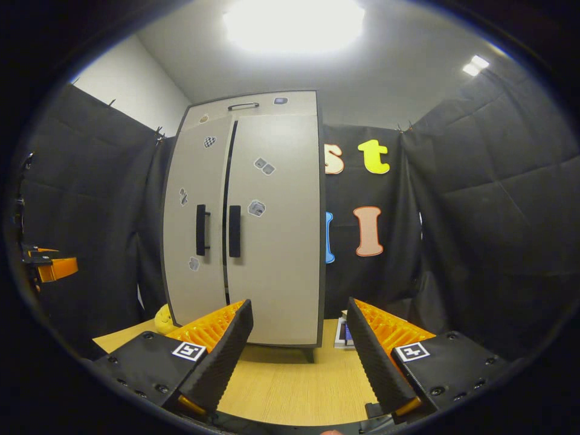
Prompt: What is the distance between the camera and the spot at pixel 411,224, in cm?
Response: Roughly 92.6 centimeters from the viewpoint.

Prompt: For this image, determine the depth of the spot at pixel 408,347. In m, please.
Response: Close to 0.056 meters.

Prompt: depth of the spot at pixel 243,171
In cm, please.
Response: Close to 45.7 centimeters.

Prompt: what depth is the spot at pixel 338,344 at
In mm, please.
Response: Estimated at 535 millimeters.

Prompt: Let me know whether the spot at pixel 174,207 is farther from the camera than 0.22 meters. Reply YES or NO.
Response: YES.

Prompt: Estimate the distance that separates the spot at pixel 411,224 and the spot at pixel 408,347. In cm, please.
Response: Around 106.8 centimeters.

